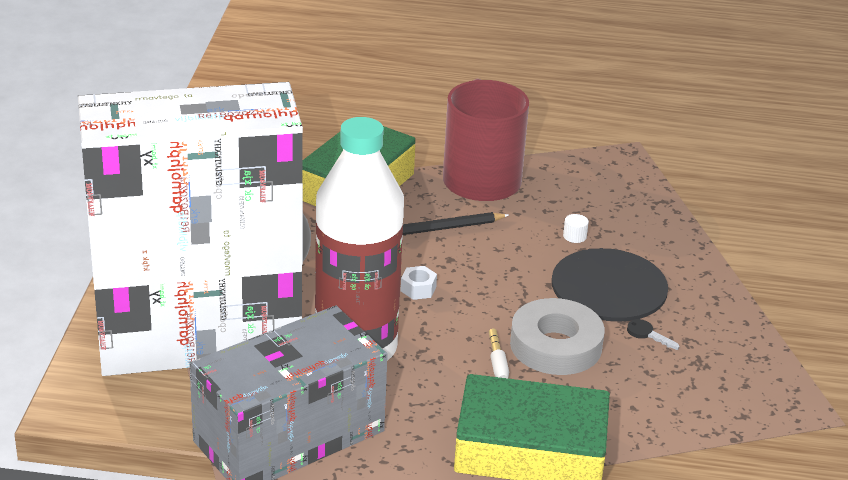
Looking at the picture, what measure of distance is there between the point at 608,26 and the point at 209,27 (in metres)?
1.747

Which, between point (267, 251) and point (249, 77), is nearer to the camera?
point (267, 251)

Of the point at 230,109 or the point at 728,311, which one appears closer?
the point at 230,109

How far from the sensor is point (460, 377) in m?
1.234

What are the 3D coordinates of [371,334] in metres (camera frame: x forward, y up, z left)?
(1.220, -0.070, 0.039)

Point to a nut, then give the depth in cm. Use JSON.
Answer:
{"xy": [418, 282], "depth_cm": 130.7}

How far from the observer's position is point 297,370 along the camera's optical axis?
1.117 meters

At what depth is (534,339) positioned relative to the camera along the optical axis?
1.245m

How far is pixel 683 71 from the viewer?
164.0 centimetres

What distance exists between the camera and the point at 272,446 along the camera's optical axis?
111.5 centimetres

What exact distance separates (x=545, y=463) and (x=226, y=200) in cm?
28.8

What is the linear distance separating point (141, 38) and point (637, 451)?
229.0 centimetres

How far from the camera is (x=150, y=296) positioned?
1183mm

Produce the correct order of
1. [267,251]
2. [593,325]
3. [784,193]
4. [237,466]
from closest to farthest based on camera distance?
[237,466] → [267,251] → [593,325] → [784,193]

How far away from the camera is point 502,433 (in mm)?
1128

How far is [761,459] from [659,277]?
0.216 m

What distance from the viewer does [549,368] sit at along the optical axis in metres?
1.239

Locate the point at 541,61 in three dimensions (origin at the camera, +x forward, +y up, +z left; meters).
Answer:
(1.644, 0.179, -0.118)

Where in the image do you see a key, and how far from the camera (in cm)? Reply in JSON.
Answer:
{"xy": [647, 331], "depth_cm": 128.4}
